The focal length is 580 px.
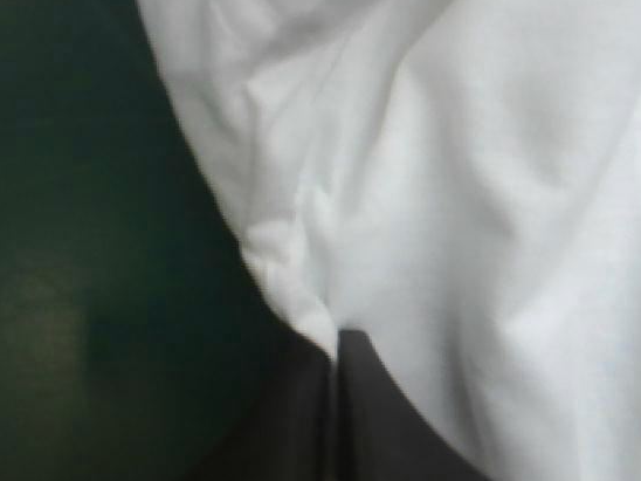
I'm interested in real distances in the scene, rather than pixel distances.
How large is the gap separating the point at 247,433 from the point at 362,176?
58 mm

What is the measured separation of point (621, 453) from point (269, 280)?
8.6 cm

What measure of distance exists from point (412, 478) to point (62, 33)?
0.314 ft

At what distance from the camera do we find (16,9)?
0.347 ft

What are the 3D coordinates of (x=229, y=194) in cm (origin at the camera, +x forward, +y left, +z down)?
(11.3, 1.8, -0.9)

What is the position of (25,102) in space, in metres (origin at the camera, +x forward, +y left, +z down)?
(0.109, 0.055, -0.026)

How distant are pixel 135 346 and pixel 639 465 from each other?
0.111 meters

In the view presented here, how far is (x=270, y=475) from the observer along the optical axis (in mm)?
70

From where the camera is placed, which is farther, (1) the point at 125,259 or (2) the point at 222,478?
(1) the point at 125,259

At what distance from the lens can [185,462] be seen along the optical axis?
12.2 centimetres

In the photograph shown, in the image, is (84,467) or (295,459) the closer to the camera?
(295,459)

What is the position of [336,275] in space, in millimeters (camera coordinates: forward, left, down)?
(119, -3, 7)

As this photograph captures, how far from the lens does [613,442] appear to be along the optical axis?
128mm

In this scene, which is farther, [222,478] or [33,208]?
[33,208]

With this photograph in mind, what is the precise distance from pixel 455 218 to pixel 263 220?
1.56 inches

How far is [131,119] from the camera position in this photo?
0.110 meters

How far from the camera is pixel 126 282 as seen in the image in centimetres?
11.5

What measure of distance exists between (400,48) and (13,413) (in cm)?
10.7

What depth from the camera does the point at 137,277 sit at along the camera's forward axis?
11.5cm

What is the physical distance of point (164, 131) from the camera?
0.111 m

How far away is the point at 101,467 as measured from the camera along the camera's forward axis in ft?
0.399
